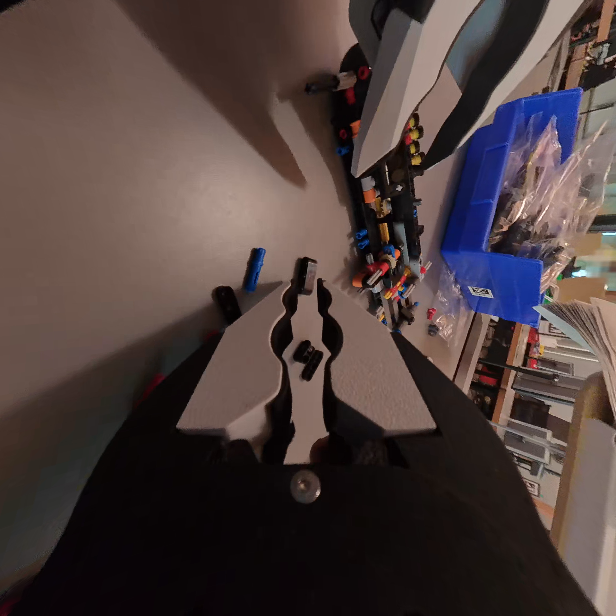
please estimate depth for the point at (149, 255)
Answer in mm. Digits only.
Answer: 103
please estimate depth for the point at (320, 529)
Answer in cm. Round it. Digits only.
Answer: 4
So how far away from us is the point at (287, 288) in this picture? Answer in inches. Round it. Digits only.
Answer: 5
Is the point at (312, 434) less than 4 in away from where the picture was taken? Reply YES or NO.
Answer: NO.
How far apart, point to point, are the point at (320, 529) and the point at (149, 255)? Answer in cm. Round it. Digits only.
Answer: 11
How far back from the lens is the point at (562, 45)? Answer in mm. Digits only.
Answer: 949
